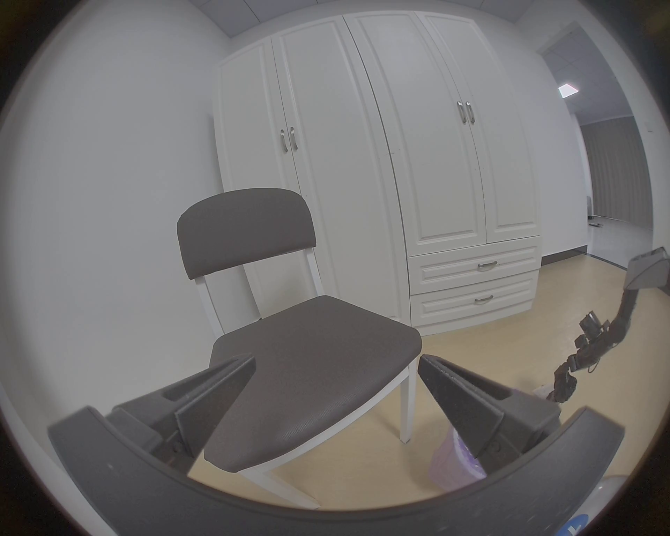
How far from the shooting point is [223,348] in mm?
367

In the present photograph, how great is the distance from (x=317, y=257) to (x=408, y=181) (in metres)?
0.509

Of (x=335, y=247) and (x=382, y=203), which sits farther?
(x=335, y=247)

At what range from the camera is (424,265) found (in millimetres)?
753

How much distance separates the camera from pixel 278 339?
37.4cm

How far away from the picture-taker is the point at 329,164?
691 millimetres

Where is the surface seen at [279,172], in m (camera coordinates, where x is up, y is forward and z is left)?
(0.426, 0.724, 0.244)

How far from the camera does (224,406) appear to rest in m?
0.061

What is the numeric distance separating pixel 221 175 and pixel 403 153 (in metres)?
0.861

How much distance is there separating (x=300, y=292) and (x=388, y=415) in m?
0.651

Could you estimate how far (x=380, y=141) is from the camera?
0.633 m

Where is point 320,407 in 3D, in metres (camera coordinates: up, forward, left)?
(-0.179, 0.199, 0.019)

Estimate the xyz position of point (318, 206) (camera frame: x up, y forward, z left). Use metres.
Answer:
(0.269, 0.749, 0.071)

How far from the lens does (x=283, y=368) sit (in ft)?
0.922

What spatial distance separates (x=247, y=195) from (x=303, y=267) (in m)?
0.443

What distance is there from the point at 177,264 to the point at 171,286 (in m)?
0.111

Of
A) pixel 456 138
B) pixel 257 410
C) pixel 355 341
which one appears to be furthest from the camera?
pixel 456 138

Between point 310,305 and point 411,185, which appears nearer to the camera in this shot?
point 310,305

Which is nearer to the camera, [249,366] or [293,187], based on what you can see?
[249,366]

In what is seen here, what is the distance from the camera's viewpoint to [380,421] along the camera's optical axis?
0.499 metres

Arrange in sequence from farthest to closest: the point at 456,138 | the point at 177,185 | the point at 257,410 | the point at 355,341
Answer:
the point at 177,185, the point at 456,138, the point at 355,341, the point at 257,410

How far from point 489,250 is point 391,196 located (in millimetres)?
532

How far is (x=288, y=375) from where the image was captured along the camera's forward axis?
264 millimetres
